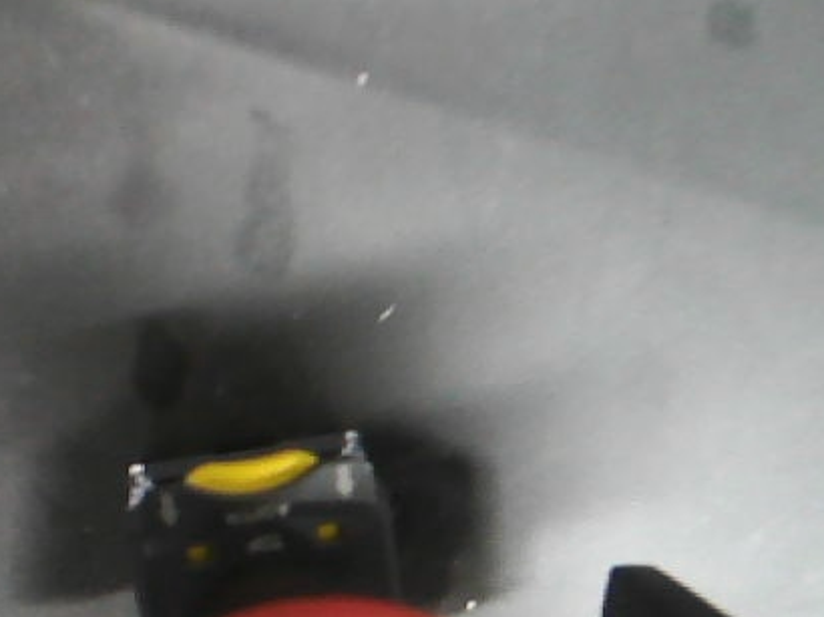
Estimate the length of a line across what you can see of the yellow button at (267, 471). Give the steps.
Physical span ≈ 1.5 cm
Edges: (190, 484), (315, 464)
Span in the image = √((315 - 190)² + (484 - 464)²) = 127 px
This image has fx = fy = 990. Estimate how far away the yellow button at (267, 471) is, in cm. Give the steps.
Depth = focal length × physical span / span in the image = 990 × 1.5 / 127 = 11.7 cm
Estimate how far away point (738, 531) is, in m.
0.155
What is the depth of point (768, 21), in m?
0.145
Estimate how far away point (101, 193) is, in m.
0.138
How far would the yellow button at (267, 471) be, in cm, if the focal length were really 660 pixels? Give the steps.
Depth = focal length × physical span / span in the image = 660 × 1.5 / 127 = 7.8 cm
